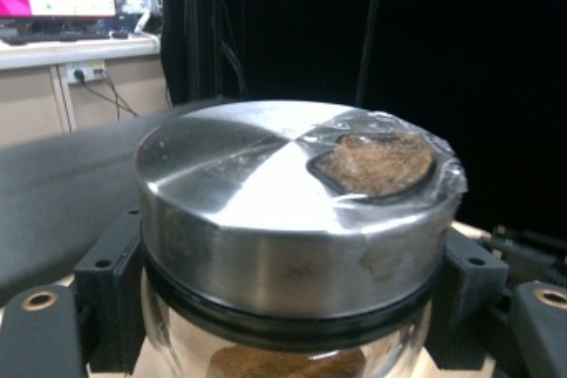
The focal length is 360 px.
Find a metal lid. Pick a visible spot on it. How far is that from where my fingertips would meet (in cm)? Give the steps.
Where the fingertips would meet: pixel (274, 221), depth ≈ 11.4 cm
Metal lid: pixel (300, 193), depth ≈ 6.2 cm
Forward = object depth - fingertip depth = 6.2 - 11.4 = -5.2 cm
Right of the fingertips ≈ 0.0 cm
Down from the fingertips ≈ -0.8 cm
Straight-line distance = √(forward² + right² + down²) = √((-5.2)² + 0.0² + (-0.8)²) = 5.3 cm
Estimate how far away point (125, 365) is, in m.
0.076
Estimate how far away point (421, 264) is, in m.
0.062
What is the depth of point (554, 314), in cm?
6.1
